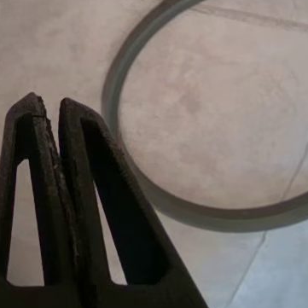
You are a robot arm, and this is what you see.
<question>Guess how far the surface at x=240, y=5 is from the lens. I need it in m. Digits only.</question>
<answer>0.471</answer>
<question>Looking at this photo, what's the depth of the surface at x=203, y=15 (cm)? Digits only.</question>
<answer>47.2</answer>
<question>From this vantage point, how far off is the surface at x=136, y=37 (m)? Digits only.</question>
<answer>0.470</answer>
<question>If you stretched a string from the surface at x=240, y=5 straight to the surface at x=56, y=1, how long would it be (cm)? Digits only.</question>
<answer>14.9</answer>
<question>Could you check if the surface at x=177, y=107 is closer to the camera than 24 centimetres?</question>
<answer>no</answer>
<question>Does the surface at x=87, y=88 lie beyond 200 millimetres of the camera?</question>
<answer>yes</answer>
